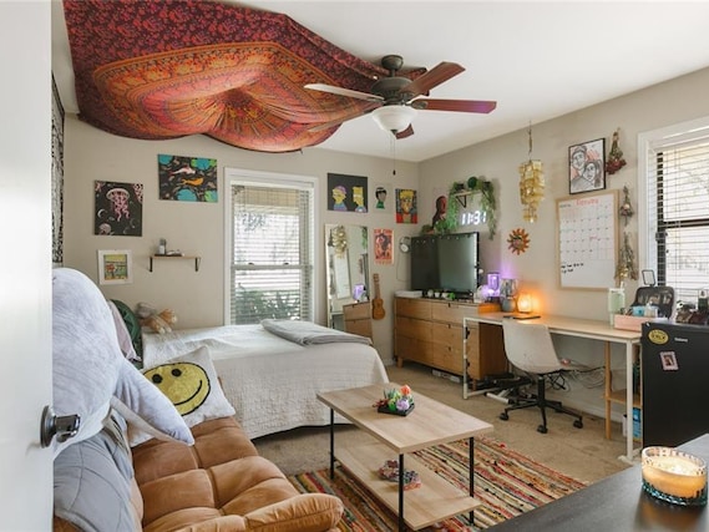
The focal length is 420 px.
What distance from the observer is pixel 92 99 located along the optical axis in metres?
3.13

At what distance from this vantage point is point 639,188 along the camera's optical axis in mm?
3258

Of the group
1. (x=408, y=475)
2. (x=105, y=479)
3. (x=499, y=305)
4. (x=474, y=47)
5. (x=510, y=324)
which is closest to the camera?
(x=105, y=479)

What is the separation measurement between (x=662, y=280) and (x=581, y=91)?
62.4 inches

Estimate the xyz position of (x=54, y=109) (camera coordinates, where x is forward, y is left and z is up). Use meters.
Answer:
(2.96, 2.11, 1.10)

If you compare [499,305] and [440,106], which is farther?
[499,305]

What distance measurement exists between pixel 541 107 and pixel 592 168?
674mm

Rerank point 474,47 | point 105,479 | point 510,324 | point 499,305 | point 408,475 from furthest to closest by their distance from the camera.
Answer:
1. point 499,305
2. point 510,324
3. point 474,47
4. point 408,475
5. point 105,479

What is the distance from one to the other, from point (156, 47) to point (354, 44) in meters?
1.12

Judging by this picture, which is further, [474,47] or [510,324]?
[510,324]

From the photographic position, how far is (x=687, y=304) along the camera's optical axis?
8.71 feet

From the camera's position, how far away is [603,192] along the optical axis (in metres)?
3.48

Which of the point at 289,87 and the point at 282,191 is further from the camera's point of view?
the point at 282,191

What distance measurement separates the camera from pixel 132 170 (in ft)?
13.0

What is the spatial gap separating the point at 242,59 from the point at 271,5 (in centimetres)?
37

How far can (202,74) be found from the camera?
8.24 ft

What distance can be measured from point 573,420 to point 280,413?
7.70ft

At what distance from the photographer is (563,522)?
67 centimetres

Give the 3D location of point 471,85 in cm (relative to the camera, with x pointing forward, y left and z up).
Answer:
(315, -88, 135)

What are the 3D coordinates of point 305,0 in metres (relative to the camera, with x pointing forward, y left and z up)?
(2.12, 0.25, 1.34)

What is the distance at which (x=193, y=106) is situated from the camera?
3.12m

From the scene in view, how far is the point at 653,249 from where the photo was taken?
10.6 feet

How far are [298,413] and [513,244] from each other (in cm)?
267
